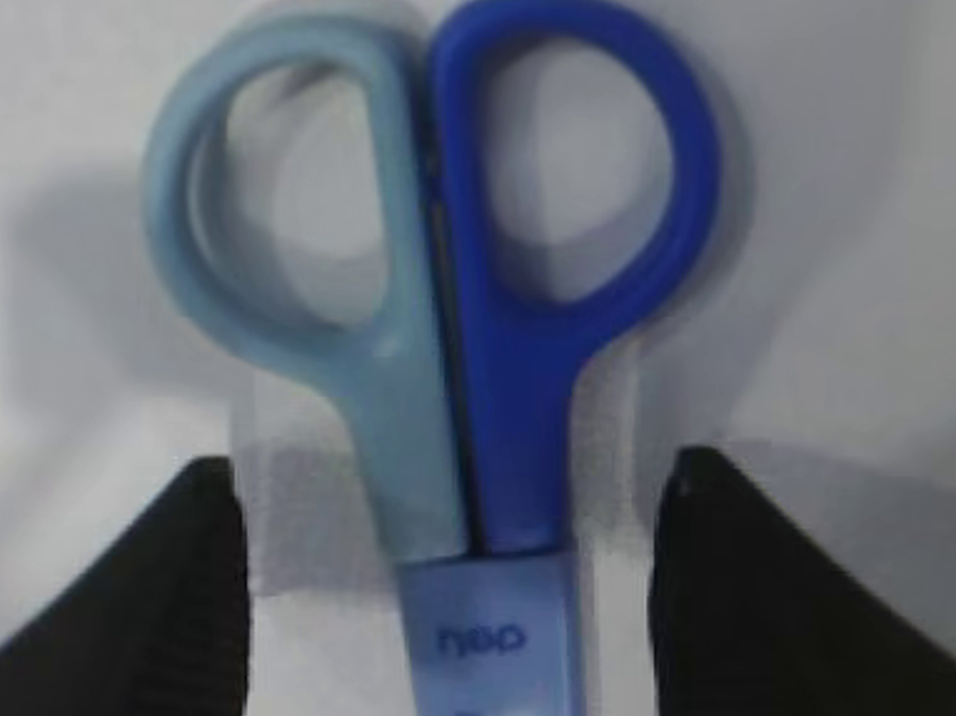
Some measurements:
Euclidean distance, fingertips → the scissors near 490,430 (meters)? 0.008 meters
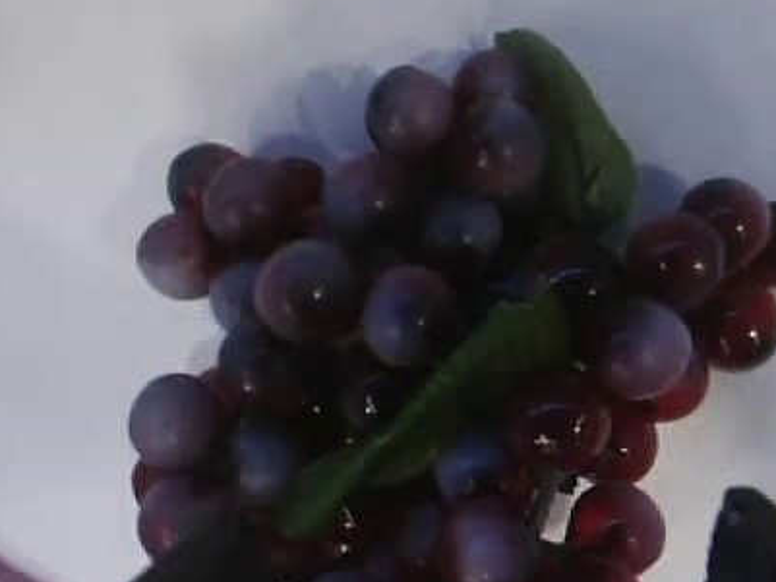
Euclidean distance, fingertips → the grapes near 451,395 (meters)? 0.040 meters
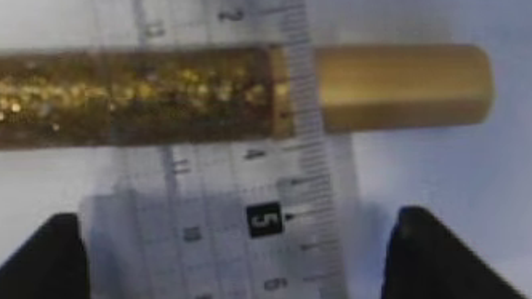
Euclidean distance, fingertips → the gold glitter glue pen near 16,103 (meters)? 0.038 meters
